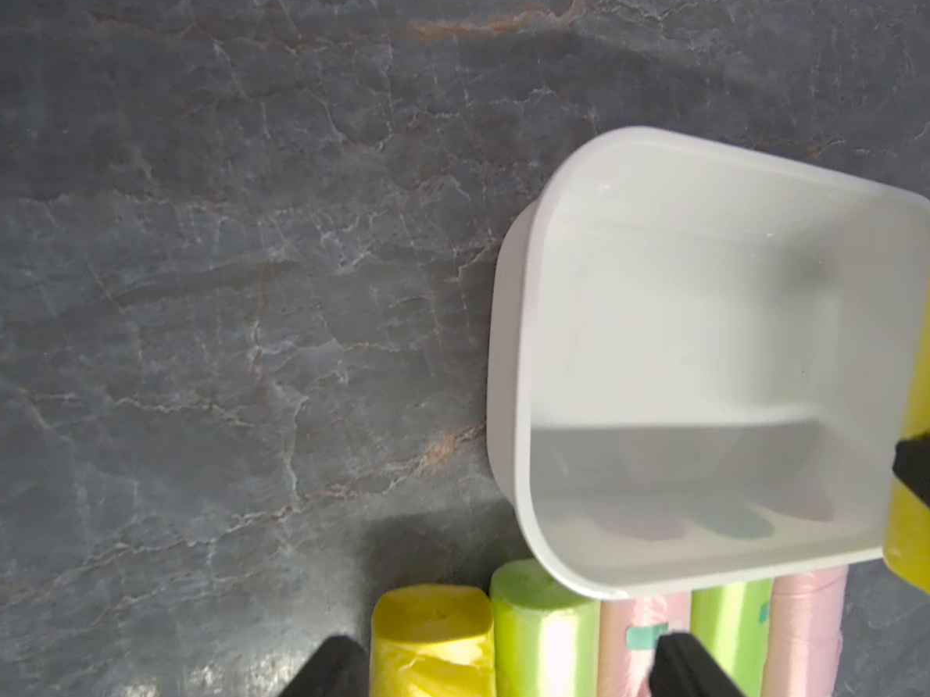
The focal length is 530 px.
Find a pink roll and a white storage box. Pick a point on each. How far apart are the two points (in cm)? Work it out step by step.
Pink roll: at (803, 652), depth ≈ 27.6 cm
White storage box: at (710, 278), depth ≈ 28.3 cm
Offset across the image ≈ 19.0 cm
Depth offset = 28.3 − 27.6 = 0.7 cm
Distance = √(offset across the image² + depth offset²) = √(19.0² + 0.7²) = 19.0 cm
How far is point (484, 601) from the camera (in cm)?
22.4
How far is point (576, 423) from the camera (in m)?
0.262
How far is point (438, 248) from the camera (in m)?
0.230
